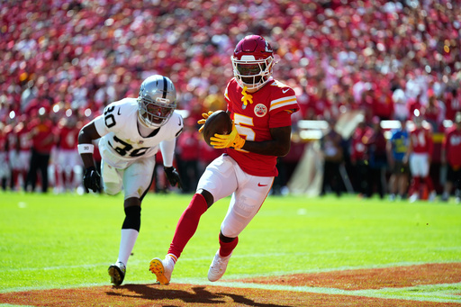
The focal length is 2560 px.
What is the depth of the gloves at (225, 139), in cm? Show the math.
Opposite edges: (210, 139), (245, 139)
True size ≈ 21.4 cm
Size in the image = 245 - 210 = 35 px
Distance = focal length * true size / size in the image = 2560 * 21.4 / 35 = 1565.3 cm
